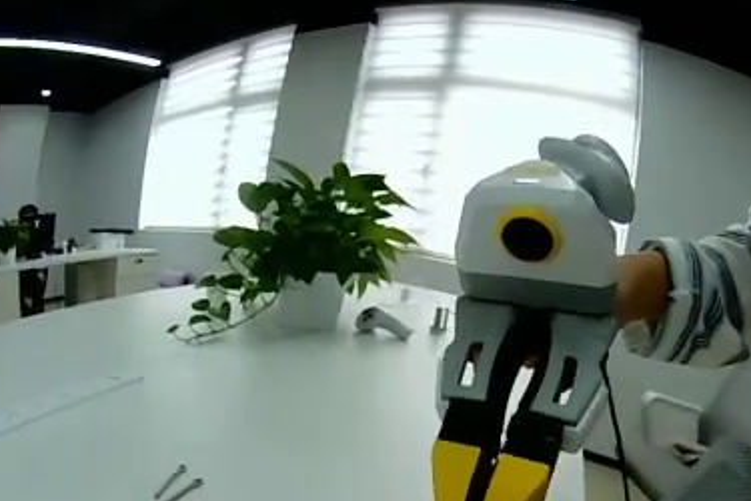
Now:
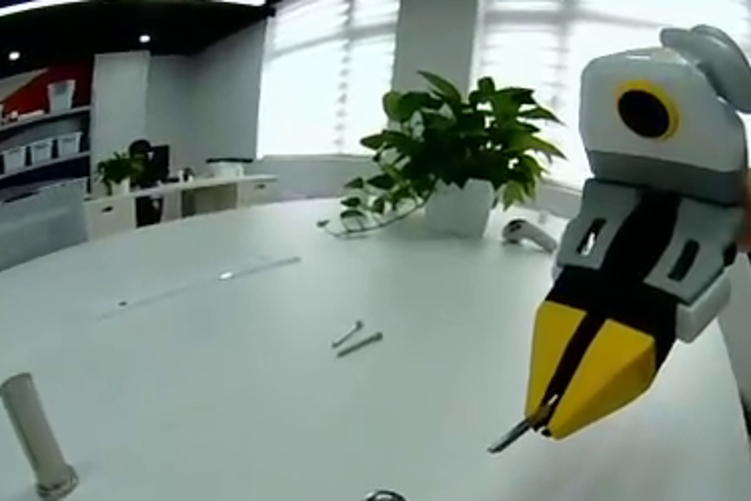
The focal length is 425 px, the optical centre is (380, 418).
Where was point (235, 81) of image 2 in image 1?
[124, 144]
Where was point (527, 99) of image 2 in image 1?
[379, 184]
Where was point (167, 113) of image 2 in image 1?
[58, 175]
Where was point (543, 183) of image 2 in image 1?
[404, 255]
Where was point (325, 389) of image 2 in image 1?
out of view
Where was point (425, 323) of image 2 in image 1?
[248, 458]
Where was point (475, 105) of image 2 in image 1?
[328, 191]
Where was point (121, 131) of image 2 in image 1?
[13, 192]
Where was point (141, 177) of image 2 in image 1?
[27, 247]
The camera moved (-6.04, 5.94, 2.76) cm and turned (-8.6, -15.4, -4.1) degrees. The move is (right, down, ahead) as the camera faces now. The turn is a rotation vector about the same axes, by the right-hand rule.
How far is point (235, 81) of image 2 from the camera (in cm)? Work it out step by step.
Match in image 1: (124, 144)
Lens distortion: too large to triangulate
Depth by eye ≈ 312.3 cm
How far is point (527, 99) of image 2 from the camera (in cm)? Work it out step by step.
Match in image 1: (379, 184)
Lens distortion: too large to triangulate
Depth by eye ≈ 60.7 cm
